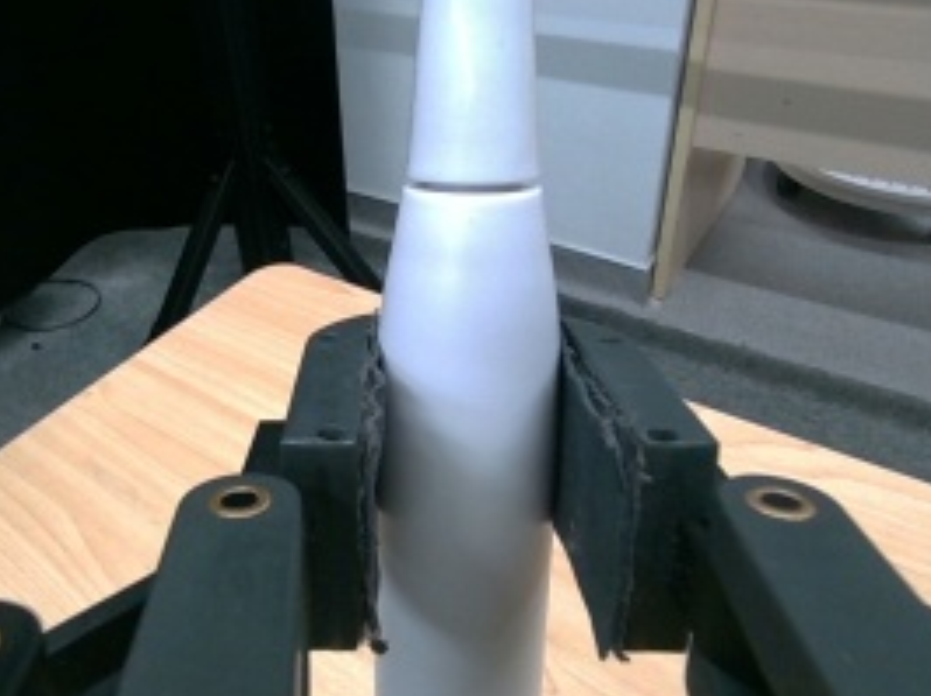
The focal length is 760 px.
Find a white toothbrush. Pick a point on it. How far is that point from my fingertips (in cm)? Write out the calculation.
Where the fingertips would meet: at (457, 376), depth ≈ 11.2 cm
White toothbrush: at (463, 421), depth ≈ 8.8 cm
Ahead = object depth − fingertip depth = 8.8 − 11.2 = -2.4 cm
Right of the fingertips ≈ -0.1 cm
Down from the fingertips ≈ 0.4 cm
Distance = √(ahead² + right² + down²) = √((-2.4)² + (-0.1)² + 0.4²) = 2.4 cm
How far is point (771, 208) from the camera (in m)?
1.699
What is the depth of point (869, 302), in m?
1.406
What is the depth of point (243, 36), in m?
1.262
